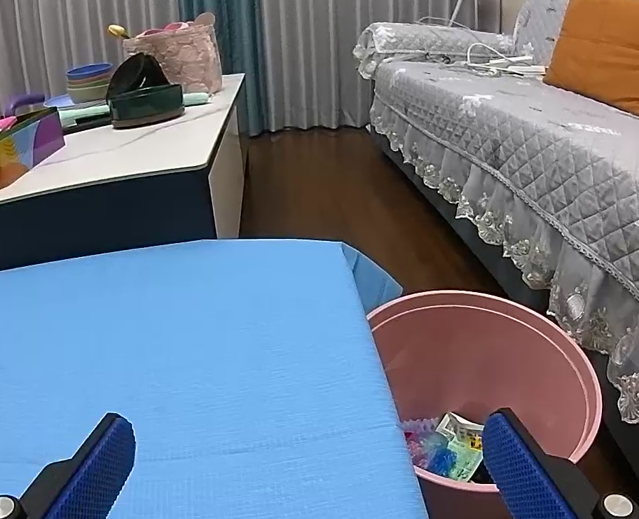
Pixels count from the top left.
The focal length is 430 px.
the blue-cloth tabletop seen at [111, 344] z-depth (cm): 34.2
